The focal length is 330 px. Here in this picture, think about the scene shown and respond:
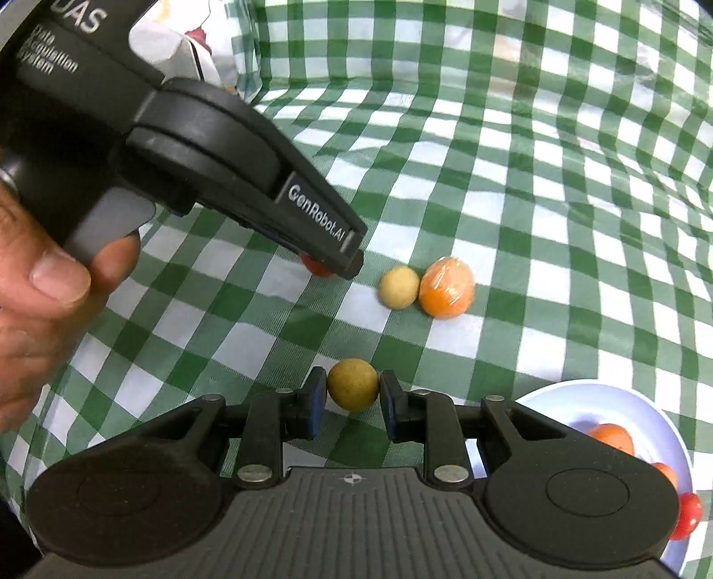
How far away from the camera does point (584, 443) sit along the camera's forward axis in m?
0.057

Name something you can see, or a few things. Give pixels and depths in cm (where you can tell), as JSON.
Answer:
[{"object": "red tomato", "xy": [315, 267]}, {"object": "dull yellow-green round fruit", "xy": [352, 384], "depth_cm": 13.6}, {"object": "plate", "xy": [580, 401], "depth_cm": 15.9}, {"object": "pale yellow fruit", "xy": [399, 287], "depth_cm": 21.4}]

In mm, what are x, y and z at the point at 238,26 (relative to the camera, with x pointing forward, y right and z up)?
(315, -155, 365)

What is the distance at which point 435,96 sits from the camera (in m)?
0.363

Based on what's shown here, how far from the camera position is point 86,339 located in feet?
0.703

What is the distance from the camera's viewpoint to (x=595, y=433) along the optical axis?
5.49 inches

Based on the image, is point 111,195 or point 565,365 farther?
point 565,365

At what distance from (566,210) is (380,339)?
211 millimetres

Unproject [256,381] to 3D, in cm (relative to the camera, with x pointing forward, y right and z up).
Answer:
(19.8, -6.1, -5.2)

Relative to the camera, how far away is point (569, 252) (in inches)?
9.01

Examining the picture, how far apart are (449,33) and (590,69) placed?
0.596 feet

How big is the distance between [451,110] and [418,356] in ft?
1.010

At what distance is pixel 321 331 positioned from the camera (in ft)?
0.713

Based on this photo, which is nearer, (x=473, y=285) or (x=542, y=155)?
(x=473, y=285)

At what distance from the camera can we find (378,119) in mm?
340

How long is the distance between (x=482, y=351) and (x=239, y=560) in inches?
7.61

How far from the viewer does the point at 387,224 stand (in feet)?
0.849

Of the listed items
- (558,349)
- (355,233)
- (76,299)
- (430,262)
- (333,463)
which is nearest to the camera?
(76,299)
